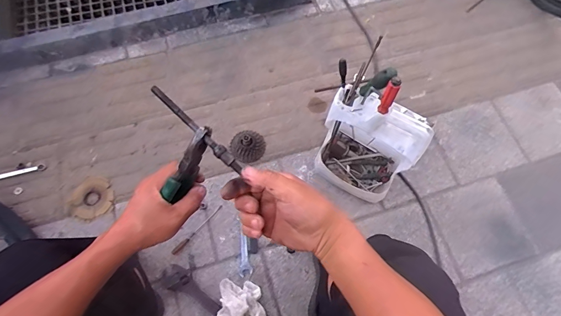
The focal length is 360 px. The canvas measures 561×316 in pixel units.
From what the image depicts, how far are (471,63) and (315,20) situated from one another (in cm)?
57.1

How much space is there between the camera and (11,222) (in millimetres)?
938

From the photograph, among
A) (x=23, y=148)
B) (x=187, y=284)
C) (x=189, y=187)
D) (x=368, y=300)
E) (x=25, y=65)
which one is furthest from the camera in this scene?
(x=25, y=65)

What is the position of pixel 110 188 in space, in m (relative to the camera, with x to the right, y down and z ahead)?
(-0.493, 0.087, 1.032)

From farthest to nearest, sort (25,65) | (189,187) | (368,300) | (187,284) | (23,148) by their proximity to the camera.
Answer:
(25,65) → (23,148) → (187,284) → (189,187) → (368,300)

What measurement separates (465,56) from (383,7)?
34.7 centimetres

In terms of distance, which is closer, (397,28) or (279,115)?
(279,115)

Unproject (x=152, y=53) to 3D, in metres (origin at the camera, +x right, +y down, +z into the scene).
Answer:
(-0.446, -0.364, 1.240)

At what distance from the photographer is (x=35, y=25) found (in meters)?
1.31

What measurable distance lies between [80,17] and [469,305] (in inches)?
63.64

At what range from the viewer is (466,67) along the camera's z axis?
4.078 ft

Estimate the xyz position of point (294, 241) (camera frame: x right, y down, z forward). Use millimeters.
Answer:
(18, 108, 458)

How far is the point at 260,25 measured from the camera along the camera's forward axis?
1.29 m

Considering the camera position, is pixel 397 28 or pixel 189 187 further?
pixel 397 28

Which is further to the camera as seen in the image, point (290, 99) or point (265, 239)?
point (290, 99)

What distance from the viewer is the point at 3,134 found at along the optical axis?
1.10 m

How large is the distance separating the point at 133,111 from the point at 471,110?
110.7cm

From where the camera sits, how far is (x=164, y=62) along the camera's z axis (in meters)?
1.20

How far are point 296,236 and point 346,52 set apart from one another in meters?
0.96

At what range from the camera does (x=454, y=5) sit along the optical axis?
132.0cm

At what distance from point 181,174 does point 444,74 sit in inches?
42.10

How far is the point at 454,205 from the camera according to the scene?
1058 mm

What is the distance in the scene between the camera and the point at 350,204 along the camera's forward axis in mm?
1046
